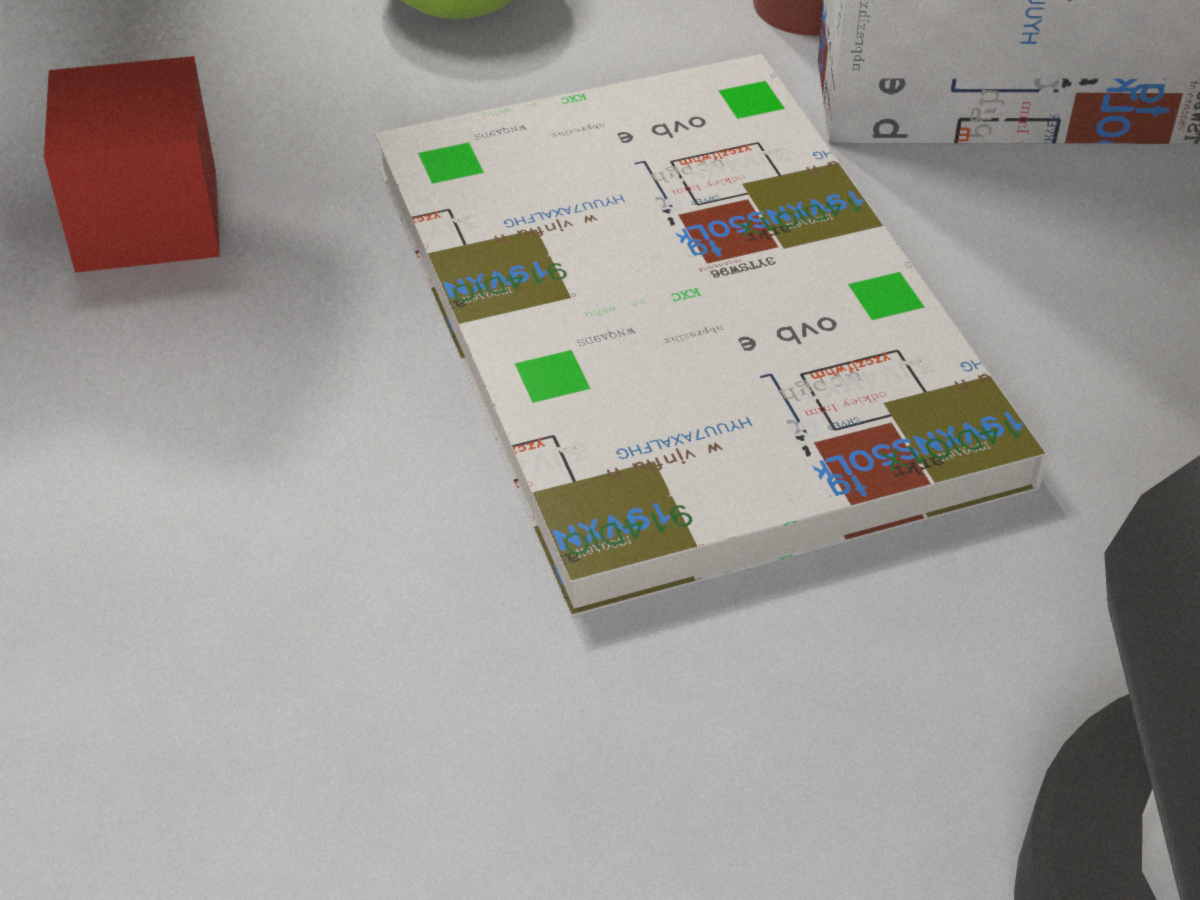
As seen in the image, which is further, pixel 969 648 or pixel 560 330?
pixel 560 330

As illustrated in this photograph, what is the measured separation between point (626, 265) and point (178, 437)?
166 millimetres

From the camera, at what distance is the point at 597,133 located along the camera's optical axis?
704mm

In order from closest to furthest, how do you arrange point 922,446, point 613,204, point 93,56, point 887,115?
point 922,446
point 613,204
point 887,115
point 93,56

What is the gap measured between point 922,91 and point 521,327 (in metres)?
0.197

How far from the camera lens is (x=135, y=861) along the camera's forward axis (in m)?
0.505

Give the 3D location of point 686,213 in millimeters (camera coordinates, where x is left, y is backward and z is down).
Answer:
(-31, -671, -86)

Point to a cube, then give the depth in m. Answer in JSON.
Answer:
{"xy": [131, 163], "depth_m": 0.645}

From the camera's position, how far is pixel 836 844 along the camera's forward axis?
1.669ft

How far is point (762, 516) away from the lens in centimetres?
56.9

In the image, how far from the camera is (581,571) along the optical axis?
0.554 m

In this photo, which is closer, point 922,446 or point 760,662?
point 760,662

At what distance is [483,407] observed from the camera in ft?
2.050

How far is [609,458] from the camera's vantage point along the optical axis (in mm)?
586

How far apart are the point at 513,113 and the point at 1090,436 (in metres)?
0.253

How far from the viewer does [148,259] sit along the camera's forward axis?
67.6cm

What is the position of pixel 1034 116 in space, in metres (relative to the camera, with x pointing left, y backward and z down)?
(-0.169, -0.718, -0.130)

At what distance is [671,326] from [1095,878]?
0.246 metres
